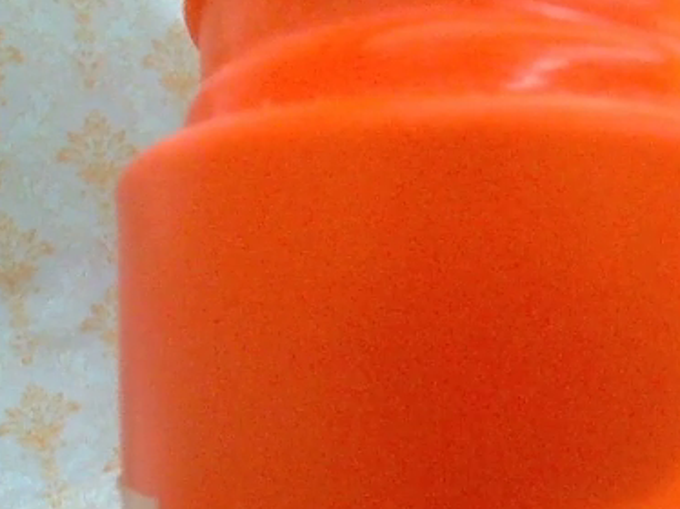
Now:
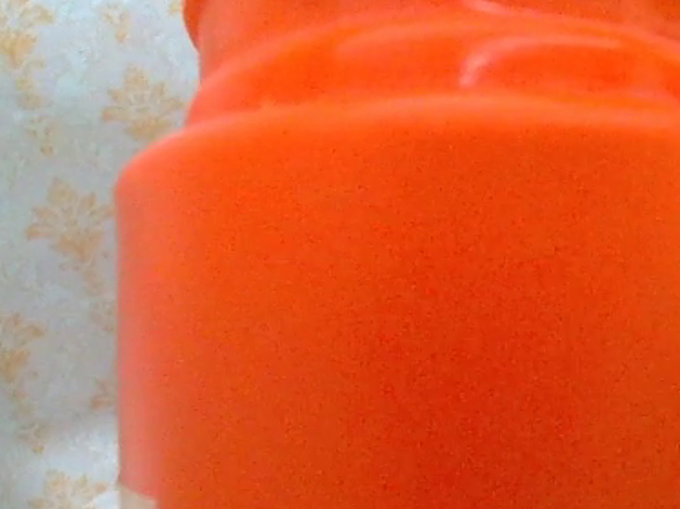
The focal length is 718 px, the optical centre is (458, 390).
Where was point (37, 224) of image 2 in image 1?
out of view
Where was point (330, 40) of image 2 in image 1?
moved
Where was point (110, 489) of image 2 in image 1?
out of view
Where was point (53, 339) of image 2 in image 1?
out of view
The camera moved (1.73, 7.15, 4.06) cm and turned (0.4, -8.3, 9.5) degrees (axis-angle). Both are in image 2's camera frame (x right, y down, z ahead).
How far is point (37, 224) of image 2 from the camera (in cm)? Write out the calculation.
In image 1: out of view, so can't triangulate
Depth by eye: about 46.7 cm
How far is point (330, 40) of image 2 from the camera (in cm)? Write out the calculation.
In image 1: it moved, so can't triangulate
Depth by eye: about 4.7 cm
